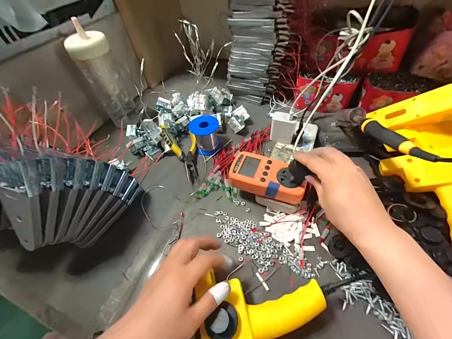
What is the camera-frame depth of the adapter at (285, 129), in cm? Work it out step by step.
Edges: (284, 112), (284, 143)
Actual span parallel to the image plane ≈ 6.4 cm
Span in the image = 143 - 112 = 31 px
Focal length ≈ 200 px
Depth = focal length * actual span / span in the image = 200 * 6.4 / 31 = 41.3 cm
